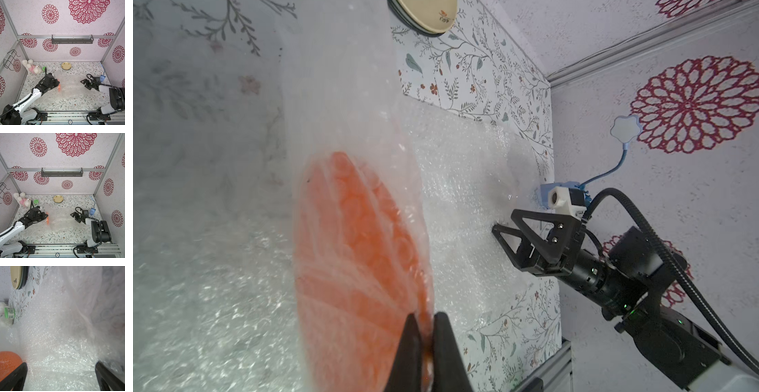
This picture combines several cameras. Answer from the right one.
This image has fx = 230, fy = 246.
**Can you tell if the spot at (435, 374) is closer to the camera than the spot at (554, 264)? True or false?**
True.

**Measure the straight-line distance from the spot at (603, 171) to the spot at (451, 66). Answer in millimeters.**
547

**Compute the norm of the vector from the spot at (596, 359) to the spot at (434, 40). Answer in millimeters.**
793

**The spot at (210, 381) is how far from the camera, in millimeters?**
152

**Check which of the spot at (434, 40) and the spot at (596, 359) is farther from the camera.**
spot at (596, 359)

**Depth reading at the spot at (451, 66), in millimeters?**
369

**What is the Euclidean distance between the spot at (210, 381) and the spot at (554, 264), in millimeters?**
367

